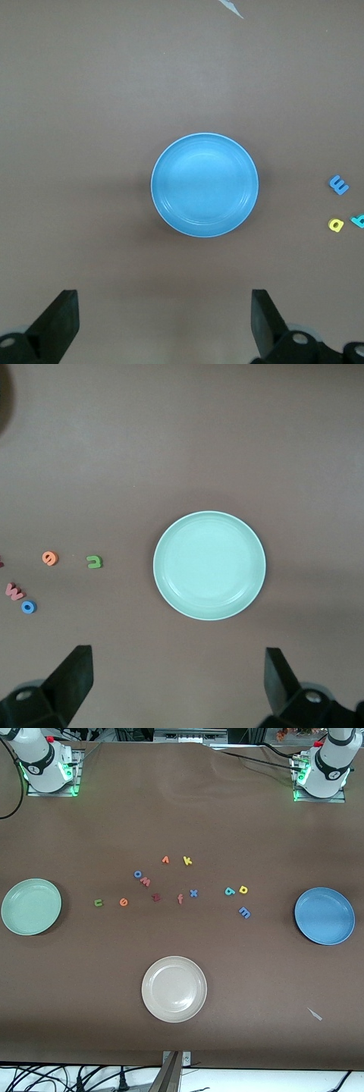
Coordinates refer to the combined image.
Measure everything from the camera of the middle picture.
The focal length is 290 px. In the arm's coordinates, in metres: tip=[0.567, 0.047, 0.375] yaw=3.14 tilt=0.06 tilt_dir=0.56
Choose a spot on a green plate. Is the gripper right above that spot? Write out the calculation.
Green plate: at (210, 565)
Where the gripper would land: (203, 549)
Offset right in the picture: about 0.013 m
Offset up in the picture: about -0.029 m
Picture right, in the arm's axes = (cos(yaw), sin(yaw)) = (cos(3.14), sin(3.14)) = (-1.000, 0.002)
Picture up, in the arm's axes = (-sin(yaw), cos(yaw)) = (-0.002, -1.000)
Move = offset right * picture right + offset up * picture up = 0.013 * (-1.000, 0.002) + (-0.029) * (-0.002, -1.000) = (-0.013, 0.029) m
New position = tip + move = (0.567, 0.047) + (-0.013, 0.029) = (0.554, 0.076) m
Distance to move = sqrt((-0.013)^2 + 0.029^2) = 0.032 m
Lined up (within 0.02 m)? 0.032 >= 0.02, so no
